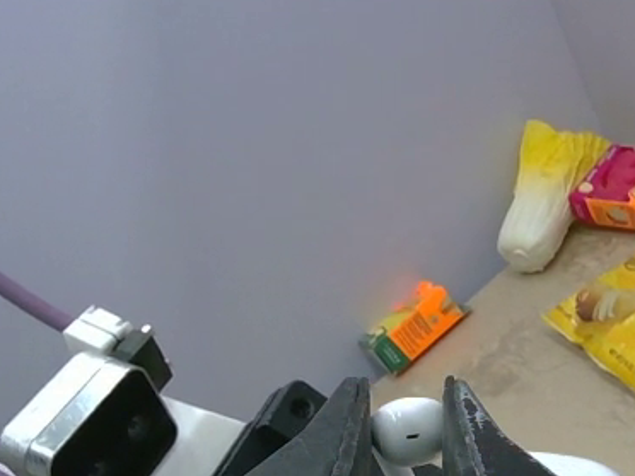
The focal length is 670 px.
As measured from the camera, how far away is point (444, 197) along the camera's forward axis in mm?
875

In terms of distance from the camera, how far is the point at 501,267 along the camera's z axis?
0.920 m

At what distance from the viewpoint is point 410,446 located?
0.140m

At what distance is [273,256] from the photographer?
813 mm

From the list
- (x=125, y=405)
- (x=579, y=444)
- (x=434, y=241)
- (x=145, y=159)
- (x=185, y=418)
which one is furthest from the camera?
(x=434, y=241)

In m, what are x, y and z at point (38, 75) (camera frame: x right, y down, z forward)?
(-0.264, -0.153, 0.706)

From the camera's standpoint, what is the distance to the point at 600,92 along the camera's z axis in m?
0.904

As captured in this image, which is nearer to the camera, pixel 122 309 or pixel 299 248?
pixel 122 309

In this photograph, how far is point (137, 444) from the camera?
22.1cm

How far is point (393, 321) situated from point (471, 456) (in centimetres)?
74.0

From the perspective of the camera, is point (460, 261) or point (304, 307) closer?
point (304, 307)

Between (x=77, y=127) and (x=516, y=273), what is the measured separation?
1.729ft

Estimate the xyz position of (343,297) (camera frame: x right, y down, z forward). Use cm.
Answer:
(3.4, 7.6, 85.1)

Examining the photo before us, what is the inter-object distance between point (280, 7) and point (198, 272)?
11.97 inches

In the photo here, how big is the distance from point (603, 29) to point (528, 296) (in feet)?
1.146

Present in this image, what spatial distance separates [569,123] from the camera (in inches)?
36.30

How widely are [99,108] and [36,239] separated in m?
0.148

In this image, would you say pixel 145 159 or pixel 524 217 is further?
pixel 524 217

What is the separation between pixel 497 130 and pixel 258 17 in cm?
33.5

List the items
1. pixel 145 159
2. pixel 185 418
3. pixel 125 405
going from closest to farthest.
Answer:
pixel 125 405 → pixel 185 418 → pixel 145 159

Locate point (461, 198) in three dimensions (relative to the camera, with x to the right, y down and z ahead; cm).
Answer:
(19.1, -5.2, 88.4)

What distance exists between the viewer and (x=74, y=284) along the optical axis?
2.443 ft

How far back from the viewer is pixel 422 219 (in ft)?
2.853
